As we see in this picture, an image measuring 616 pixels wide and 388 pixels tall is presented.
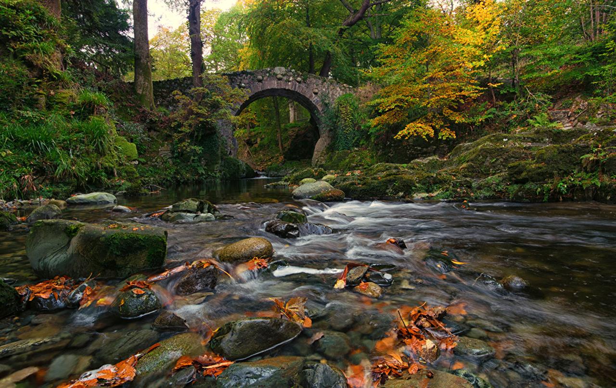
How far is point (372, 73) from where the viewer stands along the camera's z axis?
11391 mm

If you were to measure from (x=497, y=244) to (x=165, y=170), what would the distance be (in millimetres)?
12508

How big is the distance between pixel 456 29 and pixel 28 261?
42.8ft

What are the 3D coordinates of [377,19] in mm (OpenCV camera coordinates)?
(5061, -12784, 20016)

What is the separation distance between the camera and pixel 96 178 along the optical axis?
27.0 ft

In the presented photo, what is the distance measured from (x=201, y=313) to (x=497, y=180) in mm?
7529

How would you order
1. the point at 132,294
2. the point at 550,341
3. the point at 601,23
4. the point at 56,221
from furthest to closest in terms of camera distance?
1. the point at 601,23
2. the point at 56,221
3. the point at 132,294
4. the point at 550,341

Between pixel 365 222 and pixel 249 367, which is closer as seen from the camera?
pixel 249 367

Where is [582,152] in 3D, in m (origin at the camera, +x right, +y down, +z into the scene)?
(5.91, -0.90, 5.88)

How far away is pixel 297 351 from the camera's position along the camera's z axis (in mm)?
1646

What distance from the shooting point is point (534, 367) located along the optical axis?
1.45 meters

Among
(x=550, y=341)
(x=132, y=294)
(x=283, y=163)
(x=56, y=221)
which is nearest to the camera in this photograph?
(x=550, y=341)

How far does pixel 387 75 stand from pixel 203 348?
1169cm

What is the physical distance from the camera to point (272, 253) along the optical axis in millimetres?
3297

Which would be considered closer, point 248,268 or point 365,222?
point 248,268

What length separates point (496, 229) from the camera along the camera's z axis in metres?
4.32

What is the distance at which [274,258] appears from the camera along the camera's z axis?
3207mm

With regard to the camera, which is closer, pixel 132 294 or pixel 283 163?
pixel 132 294

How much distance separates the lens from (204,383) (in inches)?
54.9

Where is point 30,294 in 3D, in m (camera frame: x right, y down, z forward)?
(-2.16, 0.79, 2.13)

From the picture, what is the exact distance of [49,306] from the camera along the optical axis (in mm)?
2090

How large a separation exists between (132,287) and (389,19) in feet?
78.3

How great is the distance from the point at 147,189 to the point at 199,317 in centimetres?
867
